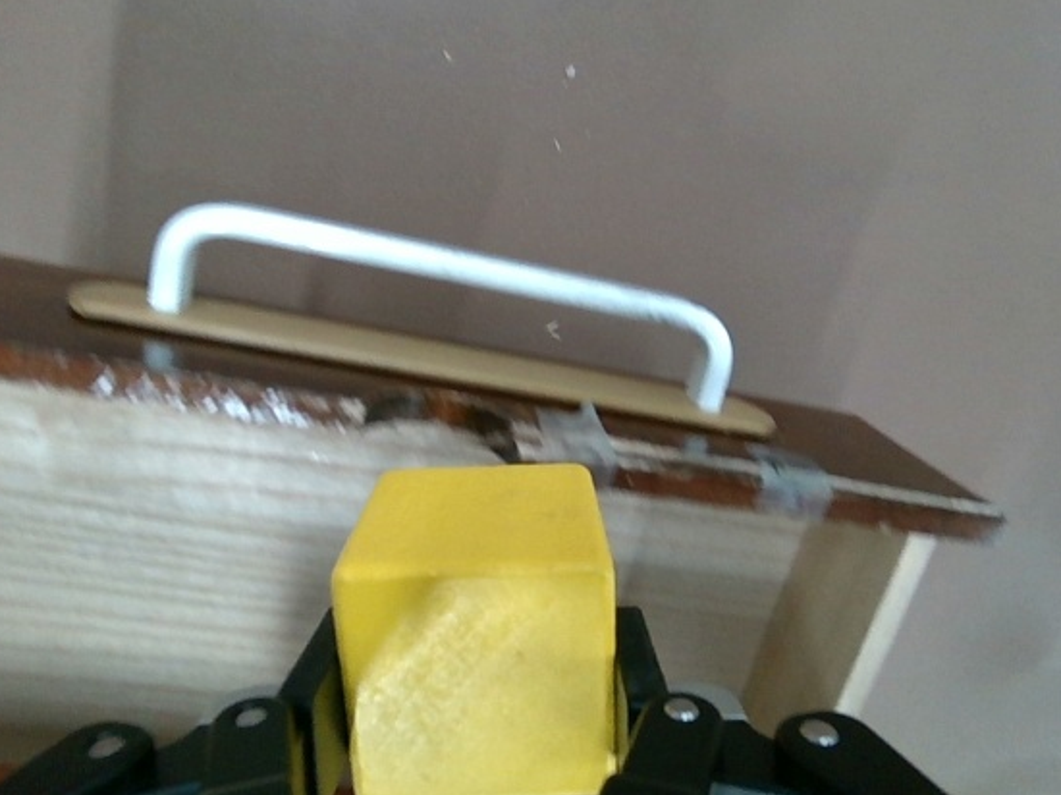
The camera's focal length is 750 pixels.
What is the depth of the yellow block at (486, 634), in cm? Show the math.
Real size ≈ 5.1 cm
Edges: (335, 640), (617, 629)
Size in pixels = sqrt((617 - 335)^2 + (640 - 629)^2) = 282 px
Distance = focal length * real size / size in pixels = 750 * 5.1 / 282 = 13.6 cm
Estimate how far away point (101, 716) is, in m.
0.272
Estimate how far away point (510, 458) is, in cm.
19.2
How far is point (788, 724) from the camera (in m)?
0.109
